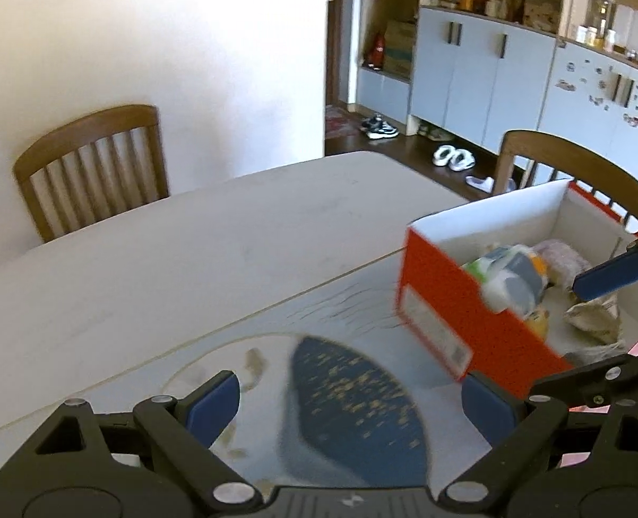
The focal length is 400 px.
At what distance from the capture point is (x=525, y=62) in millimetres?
1720

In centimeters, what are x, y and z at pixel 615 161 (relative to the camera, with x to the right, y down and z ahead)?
(140.9, -49.8, 147.7)

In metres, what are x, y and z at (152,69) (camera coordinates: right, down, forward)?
(-0.497, -0.557, 1.000)

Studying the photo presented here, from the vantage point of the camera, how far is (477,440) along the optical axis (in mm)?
292

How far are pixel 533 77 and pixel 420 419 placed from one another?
2.061 meters

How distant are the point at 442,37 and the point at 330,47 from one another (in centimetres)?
109.6

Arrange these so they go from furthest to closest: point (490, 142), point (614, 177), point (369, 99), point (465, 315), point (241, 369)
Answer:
point (369, 99) → point (490, 142) → point (614, 177) → point (241, 369) → point (465, 315)

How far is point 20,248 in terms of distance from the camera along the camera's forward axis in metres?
1.011

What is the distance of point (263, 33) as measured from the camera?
1.113 meters

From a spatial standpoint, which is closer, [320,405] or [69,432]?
[69,432]

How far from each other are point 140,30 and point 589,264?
3.895ft

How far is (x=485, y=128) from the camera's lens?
2.135m

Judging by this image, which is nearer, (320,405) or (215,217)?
(320,405)

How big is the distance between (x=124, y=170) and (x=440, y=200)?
0.930 meters

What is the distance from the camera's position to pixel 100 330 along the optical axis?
39.0 centimetres

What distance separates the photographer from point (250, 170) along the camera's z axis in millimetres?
1379

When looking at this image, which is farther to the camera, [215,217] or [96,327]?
[215,217]

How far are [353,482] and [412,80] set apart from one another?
2693 millimetres

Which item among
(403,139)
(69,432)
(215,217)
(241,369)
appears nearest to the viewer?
(69,432)

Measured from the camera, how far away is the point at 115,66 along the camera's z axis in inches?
36.59

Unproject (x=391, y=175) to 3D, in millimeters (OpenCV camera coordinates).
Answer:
(122, -142, 655)

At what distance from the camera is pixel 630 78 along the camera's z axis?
4.106 feet

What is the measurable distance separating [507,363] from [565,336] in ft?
0.531
